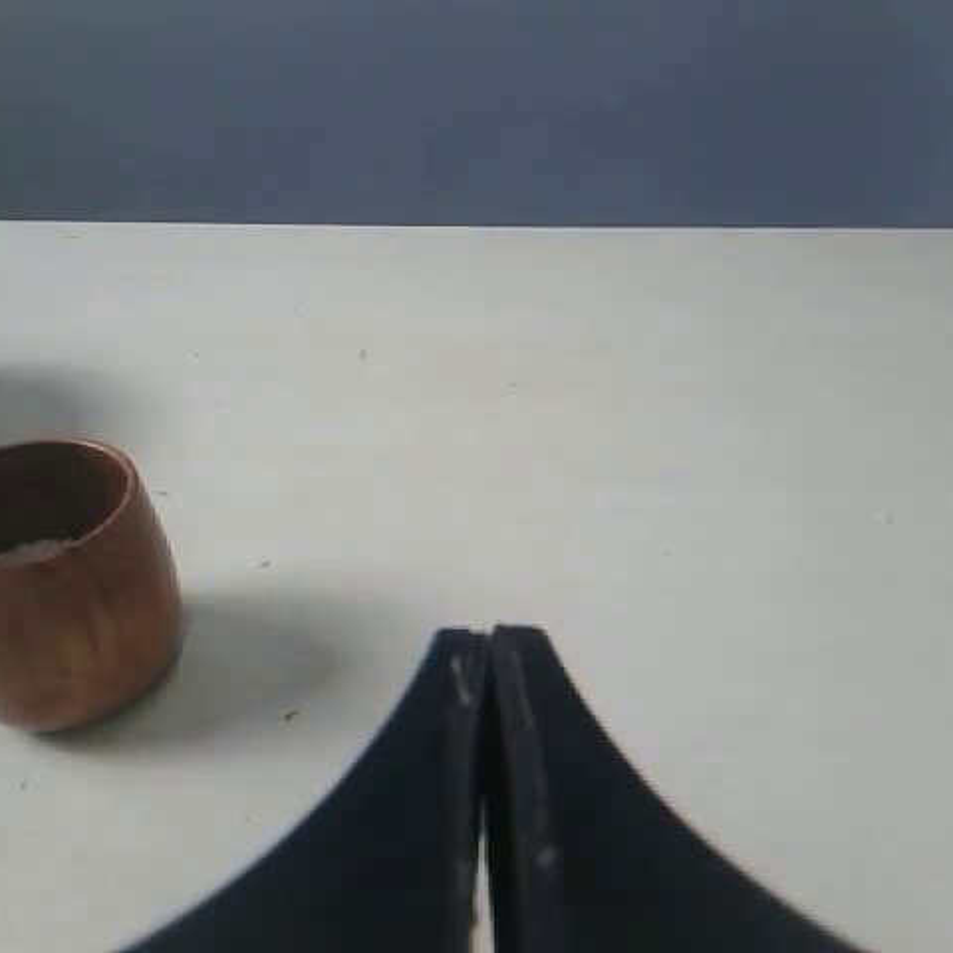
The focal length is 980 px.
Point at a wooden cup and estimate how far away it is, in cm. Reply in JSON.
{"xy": [46, 580], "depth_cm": 28.0}
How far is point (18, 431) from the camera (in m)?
0.47
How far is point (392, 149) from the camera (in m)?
0.88
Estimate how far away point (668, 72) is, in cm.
86.3
